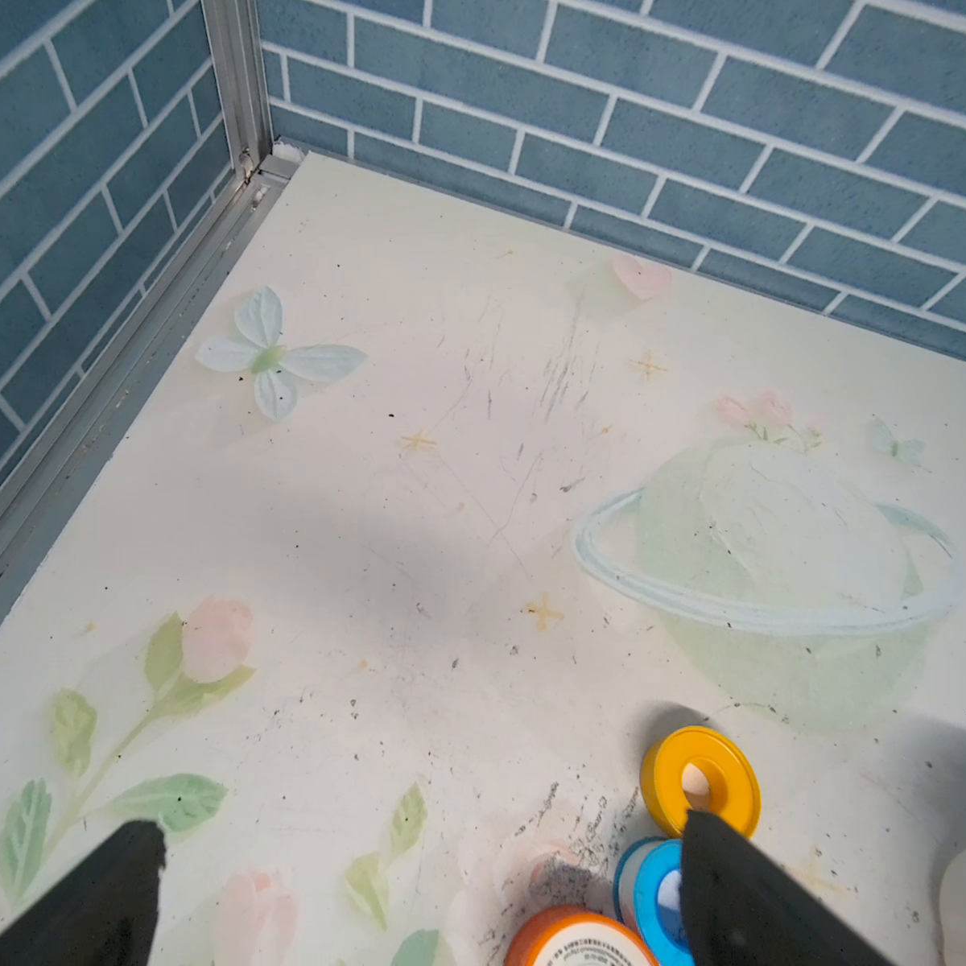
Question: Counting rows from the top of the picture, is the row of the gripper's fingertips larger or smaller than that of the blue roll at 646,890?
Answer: The row number is smaller for the gripper's fingertips.

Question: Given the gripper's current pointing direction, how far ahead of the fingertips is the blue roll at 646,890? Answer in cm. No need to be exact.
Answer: Approximately 9 cm.

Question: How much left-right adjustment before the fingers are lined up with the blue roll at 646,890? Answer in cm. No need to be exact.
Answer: Should be 11 cm to the right.

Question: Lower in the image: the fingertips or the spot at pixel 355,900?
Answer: In the image, the spot at pixel 355,900 appears lower than the fingertips.

